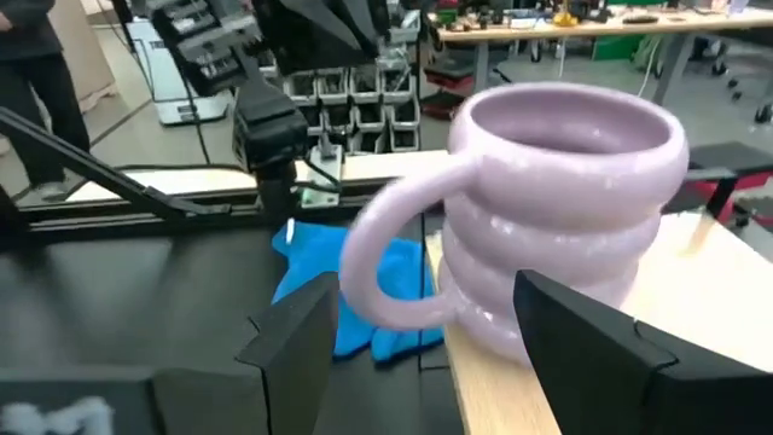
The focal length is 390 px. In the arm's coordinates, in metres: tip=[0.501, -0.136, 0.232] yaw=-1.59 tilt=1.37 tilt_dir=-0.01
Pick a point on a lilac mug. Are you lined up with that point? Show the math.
Lilac mug: at (557, 180)
Spot straight below the gripper: below the image
Gap right in the image ~ 0.041 m
Gap up in the image ~ 0.022 m
Image right, in the arm's axes = (cos(yaw), sin(yaw)) = (cos(-1.59), sin(-1.59)) = (-0.019, -1.000)
Image up, in the arm's axes = (-sin(yaw), cos(yaw)) = (1.000, -0.019)
Move = gap right * image right + gap up * image up = 0.041 * (-0.019, -1.000) + 0.022 * (1.000, -0.019) = (0.021, -0.041) m
New position = tip + move = (0.501, -0.136) + (0.021, -0.041) = (0.522, -0.177) m
Distance to move = sqrt(0.021**2 + (-0.041)**2) = 0.046 m
Lined up (within 0.02 m)? 0.046 >= 0.02, so no
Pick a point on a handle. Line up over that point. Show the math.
Handle: at (414, 192)
Spot straight below the gripper: below the image
Gap right in the image ~ -0.002 m
Gap up in the image ~ 0.027 m
Image right, in the arm's axes = (cos(yaw), sin(yaw)) = (cos(-1.59), sin(-1.59)) = (-0.019, -1.000)
Image up, in the arm's axes = (-sin(yaw), cos(yaw)) = (1.000, -0.019)
Move = gap right * image right + gap up * image up = -0.002 * (-0.019, -1.000) + 0.027 * (1.000, -0.019) = (0.027, 0.001) m
New position = tip + move = (0.501, -0.136) + (0.027, 0.001) = (0.528, -0.135) m
Distance to move = sqrt(0.027**2 + 0.001**2) = 0.027 m
Already lined up (within 0.02 m)? 0.027 >= 0.02, so no
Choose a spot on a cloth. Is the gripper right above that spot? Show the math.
Cloth: at (312, 251)
Spot straight below the gripper: below the image
Gap right in the image ~ -0.107 m
Gap up in the image ~ 0.274 m
Image right, in the arm's axes = (cos(yaw), sin(yaw)) = (cos(-1.59), sin(-1.59)) = (-0.019, -1.000)
Image up, in the arm's axes = (-sin(yaw), cos(yaw)) = (1.000, -0.019)
Move = gap right * image right + gap up * image up = -0.107 * (-0.019, -1.000) + 0.274 * (1.000, -0.019) = (0.276, 0.102) m
New position = tip + move = (0.501, -0.136) + (0.276, 0.102) = (0.777, -0.034) m
Distance to move = sqrt(0.276**2 + 0.102**2) = 0.294 m
Lined up (within 0.02 m)? 0.294 >= 0.02, so no
